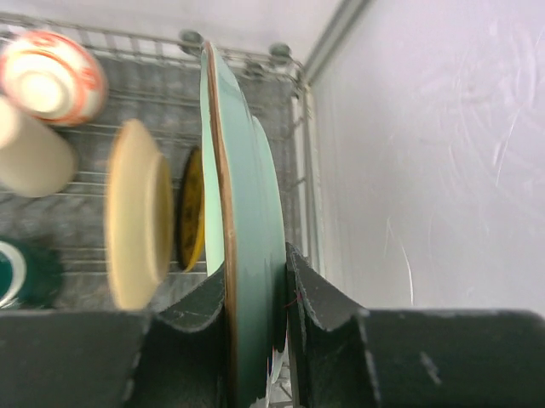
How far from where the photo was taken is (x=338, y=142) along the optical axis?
0.51m

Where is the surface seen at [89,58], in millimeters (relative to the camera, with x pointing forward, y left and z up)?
(403, 222, 180)

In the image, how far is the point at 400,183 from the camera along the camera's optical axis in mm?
372

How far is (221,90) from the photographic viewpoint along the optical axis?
0.346 feet

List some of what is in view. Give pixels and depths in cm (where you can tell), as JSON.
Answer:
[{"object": "pale green plate", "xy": [245, 195], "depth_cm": 9.5}, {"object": "tan plate", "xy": [136, 212], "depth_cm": 27.4}, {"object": "grey wire dish rack", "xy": [281, 59]}, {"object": "red-and-white bowl", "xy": [47, 76], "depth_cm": 36.6}, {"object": "yellow-centred plate", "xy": [191, 208], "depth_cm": 43.9}]

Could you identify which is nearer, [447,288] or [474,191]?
[474,191]

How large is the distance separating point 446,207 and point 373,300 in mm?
165

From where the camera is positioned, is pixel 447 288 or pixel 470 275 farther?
pixel 447 288

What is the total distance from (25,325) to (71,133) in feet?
1.63

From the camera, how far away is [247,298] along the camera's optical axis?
87mm

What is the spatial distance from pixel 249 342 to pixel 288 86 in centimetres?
53.2

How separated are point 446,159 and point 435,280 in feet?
0.38

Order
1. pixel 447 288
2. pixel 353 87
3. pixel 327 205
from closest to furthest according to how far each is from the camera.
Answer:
pixel 447 288 → pixel 353 87 → pixel 327 205

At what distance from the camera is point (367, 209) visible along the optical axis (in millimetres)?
437

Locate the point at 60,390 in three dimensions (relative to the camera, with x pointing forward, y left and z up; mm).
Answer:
(29, 19, -16)

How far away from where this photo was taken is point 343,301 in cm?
8.3

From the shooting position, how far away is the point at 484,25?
0.887 ft

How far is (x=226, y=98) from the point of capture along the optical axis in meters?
0.11
